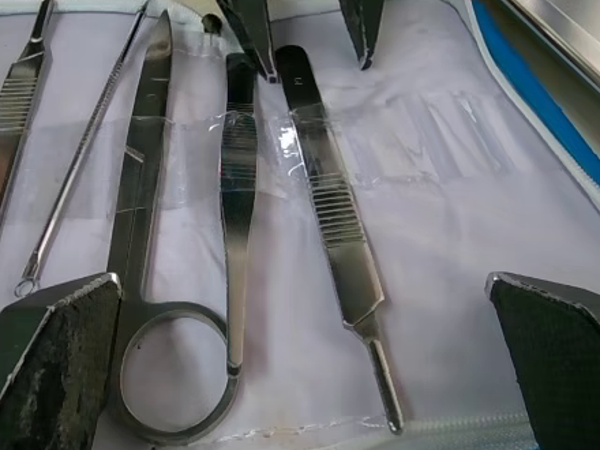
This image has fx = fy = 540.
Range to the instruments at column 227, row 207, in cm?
12

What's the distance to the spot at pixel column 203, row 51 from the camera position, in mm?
172

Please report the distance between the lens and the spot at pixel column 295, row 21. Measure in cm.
19

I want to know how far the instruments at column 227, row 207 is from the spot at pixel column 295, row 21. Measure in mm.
93

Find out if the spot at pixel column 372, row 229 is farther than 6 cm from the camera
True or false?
true

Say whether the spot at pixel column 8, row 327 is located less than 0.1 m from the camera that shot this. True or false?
true

